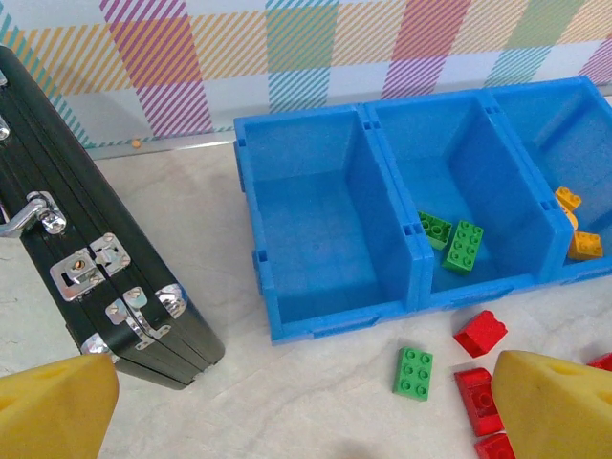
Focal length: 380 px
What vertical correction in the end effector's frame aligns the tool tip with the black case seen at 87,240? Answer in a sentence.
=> The TCP, moving up or down in the gripper frame to center on the black case seen at 87,240, needs to go 3cm down.
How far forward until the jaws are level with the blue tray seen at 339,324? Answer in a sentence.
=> The approach depth from the fingertips to the blue tray seen at 339,324 is about 23cm.
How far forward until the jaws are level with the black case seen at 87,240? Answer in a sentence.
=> The approach depth from the fingertips to the black case seen at 87,240 is about 14cm.
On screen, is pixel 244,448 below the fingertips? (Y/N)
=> Y.
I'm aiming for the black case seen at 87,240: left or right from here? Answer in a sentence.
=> To center on the black case seen at 87,240, the arm must translate left.
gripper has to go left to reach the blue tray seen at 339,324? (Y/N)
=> N
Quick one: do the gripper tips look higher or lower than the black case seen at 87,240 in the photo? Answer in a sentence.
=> The gripper tips are lower in the photo.
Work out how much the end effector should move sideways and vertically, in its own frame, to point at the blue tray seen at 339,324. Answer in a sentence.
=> In the gripper's frame, pointing the fingers straight at the blue tray seen at 339,324 calls for a shift of 4cm right and 18cm down.
